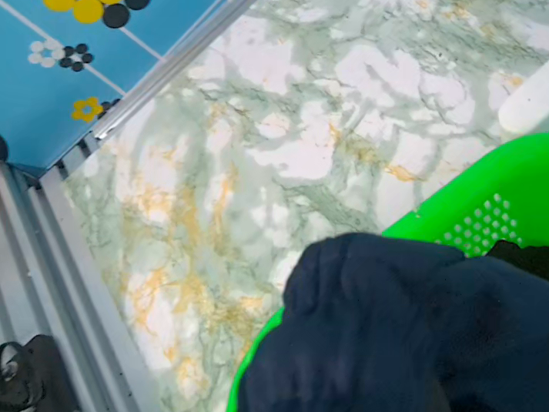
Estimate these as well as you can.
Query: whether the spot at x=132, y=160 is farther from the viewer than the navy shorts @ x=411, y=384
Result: yes
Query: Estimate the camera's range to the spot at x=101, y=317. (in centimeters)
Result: 49.7 cm
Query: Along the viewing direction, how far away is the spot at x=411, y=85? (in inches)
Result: 17.2 in
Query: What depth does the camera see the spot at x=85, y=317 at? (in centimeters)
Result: 50.3 cm
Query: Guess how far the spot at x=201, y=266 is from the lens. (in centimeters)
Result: 47.0 cm
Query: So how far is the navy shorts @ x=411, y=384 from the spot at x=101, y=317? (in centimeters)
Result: 44.7 cm
